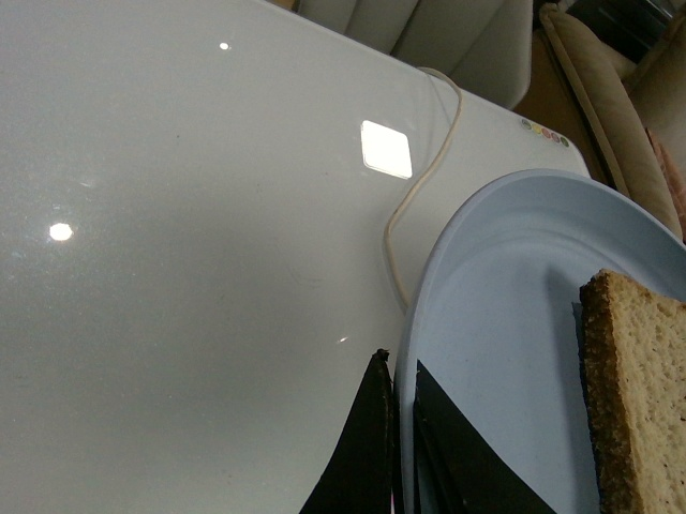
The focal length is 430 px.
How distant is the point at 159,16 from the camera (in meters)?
0.461

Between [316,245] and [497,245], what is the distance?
0.292m

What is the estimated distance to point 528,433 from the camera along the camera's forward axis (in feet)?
0.408

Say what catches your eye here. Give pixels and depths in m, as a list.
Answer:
- plate (504,300): 0.144 m

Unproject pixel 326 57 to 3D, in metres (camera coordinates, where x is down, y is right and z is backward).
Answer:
(-0.278, -0.023, -0.574)

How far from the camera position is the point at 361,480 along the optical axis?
64 mm

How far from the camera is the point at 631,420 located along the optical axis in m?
0.126

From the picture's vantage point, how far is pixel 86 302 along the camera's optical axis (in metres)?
0.306

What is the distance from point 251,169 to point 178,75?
127 millimetres

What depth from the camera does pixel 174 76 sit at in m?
0.437

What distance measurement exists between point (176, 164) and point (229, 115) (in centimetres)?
9.3

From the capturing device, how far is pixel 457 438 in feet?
0.236

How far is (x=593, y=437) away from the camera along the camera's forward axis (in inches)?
5.21

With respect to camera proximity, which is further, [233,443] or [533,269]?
[233,443]

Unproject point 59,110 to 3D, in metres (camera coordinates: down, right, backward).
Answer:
(-0.130, -0.243, -0.362)

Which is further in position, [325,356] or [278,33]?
[278,33]

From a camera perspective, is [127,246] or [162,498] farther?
[127,246]

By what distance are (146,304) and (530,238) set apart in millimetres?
279
